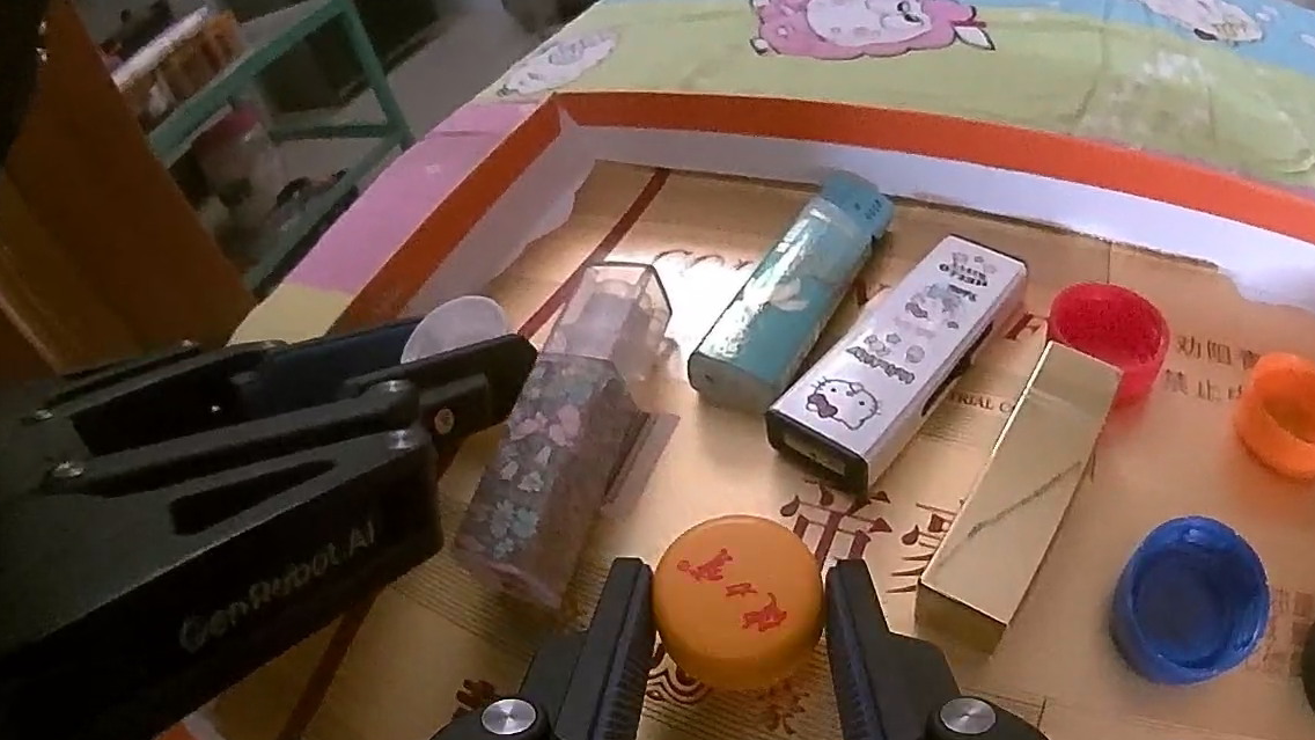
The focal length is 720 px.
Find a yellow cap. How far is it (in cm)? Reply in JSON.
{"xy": [735, 586], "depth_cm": 11.5}
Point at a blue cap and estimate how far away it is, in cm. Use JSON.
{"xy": [1192, 596], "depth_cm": 11.0}
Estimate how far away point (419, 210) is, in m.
0.254
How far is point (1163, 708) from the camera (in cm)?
10.8
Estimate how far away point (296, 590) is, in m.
0.072
